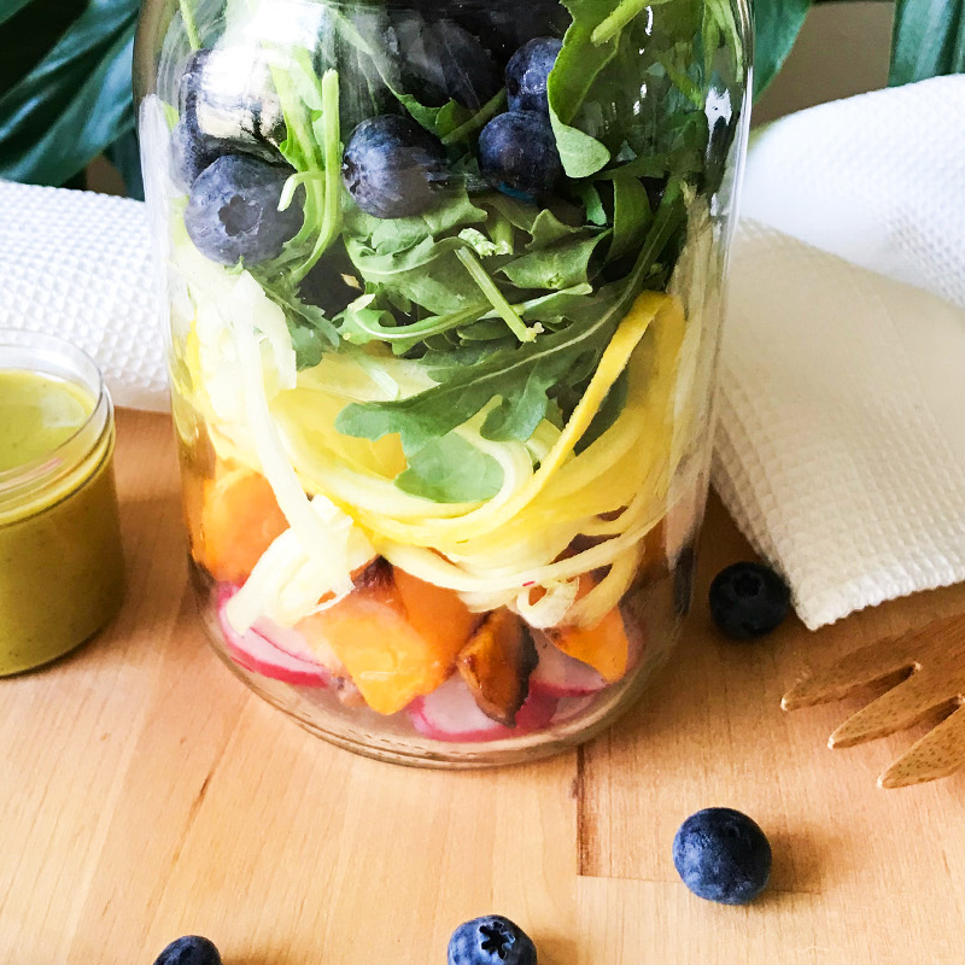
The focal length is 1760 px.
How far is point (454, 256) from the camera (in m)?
0.250
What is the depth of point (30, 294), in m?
0.373
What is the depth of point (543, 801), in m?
0.308
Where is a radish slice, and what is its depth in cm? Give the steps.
Pixel: (469, 718)
Edge pixels: (407, 714), (555, 712)
Size in pixels = √((555 − 407)² + (714 − 712)²) = 148 px
Physical size ≈ 2.6 cm
Distance from the camera = focal length × physical size / size in pixels = 1760 × 2.6 / 148 = 30.9 cm
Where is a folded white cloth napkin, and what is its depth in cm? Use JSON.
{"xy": [949, 354], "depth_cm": 37.9}
